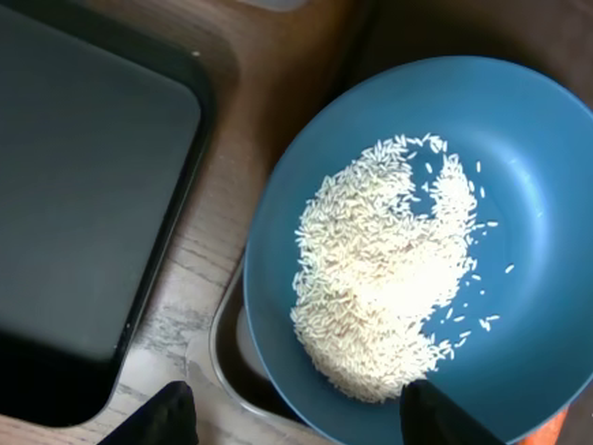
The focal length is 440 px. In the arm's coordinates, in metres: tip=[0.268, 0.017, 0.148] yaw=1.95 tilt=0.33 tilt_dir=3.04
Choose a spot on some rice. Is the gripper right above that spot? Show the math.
Rice: at (385, 288)
Spot straight below the gripper: (258, 279)
Offset right in the image ~ 0.074 m
Offset up in the image ~ -0.015 m
Image right, in the arm's axes = (cos(yaw), sin(yaw)) = (cos(1.95), sin(1.95)) = (-0.370, 0.929)
Image up, in the arm's axes = (-sin(yaw), cos(yaw)) = (-0.929, -0.370)
Move = offset right * image right + offset up * image up = 0.074 * (-0.370, 0.929) + (-0.015) * (-0.929, -0.370) = (-0.013, 0.074) m
Target = tip + move = (0.268, 0.017) + (-0.013, 0.074) = (0.255, 0.091) m
Distance to move = sqrt((-0.013)**2 + 0.074**2) = 0.075 m
Lined up (within 0.02 m)? 0.075 >= 0.02, so no
